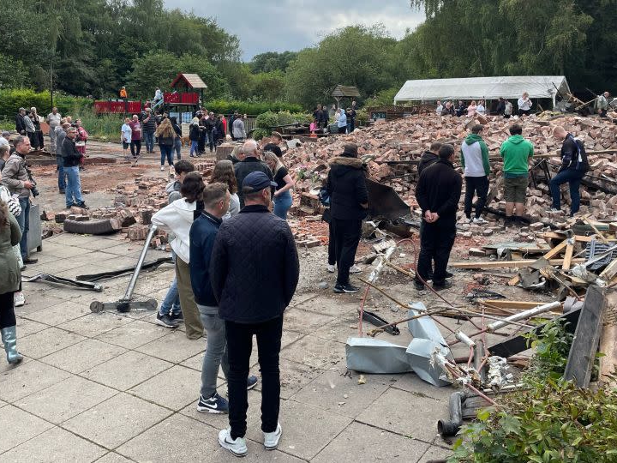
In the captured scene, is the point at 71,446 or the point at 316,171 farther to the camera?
the point at 316,171

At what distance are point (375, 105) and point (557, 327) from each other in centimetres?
3332

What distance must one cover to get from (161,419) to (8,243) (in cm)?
215

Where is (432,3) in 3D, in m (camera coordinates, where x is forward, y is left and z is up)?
(40.08, -7.97, 14.66)

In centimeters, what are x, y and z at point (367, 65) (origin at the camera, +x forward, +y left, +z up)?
(5290, -500, 1415)

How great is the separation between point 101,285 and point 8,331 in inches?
103

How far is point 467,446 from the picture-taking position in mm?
3541

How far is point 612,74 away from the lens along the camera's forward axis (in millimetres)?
39797

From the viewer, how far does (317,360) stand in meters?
5.61

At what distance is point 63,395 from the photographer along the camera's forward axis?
16.2 ft

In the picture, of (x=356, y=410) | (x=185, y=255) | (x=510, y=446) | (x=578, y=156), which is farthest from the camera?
(x=578, y=156)

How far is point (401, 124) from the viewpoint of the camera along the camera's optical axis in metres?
20.7

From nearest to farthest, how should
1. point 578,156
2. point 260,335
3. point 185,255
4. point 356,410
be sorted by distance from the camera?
point 260,335 → point 356,410 → point 185,255 → point 578,156

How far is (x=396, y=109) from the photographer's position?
101ft

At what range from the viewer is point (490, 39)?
3814 centimetres

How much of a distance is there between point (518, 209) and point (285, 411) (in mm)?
7515

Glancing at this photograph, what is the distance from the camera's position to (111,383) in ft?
16.9

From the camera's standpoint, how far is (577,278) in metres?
6.66

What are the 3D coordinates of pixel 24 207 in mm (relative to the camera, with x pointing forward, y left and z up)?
(8947, 4171, 346)

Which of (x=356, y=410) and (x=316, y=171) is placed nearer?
(x=356, y=410)

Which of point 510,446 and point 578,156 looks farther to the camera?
point 578,156

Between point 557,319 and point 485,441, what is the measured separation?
2.00 metres

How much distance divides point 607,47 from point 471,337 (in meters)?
38.2
